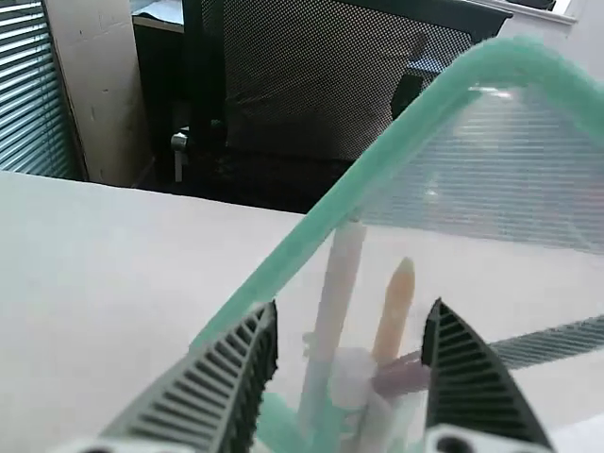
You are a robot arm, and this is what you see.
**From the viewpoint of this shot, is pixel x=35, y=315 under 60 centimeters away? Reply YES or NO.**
YES.

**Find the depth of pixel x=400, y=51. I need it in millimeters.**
602 millimeters.

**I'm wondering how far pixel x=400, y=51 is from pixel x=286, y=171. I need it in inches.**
10.3 inches.

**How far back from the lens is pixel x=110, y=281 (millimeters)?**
348 millimeters.

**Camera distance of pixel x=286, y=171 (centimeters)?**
73.8 centimeters.

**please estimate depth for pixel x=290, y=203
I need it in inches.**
29.3 inches.

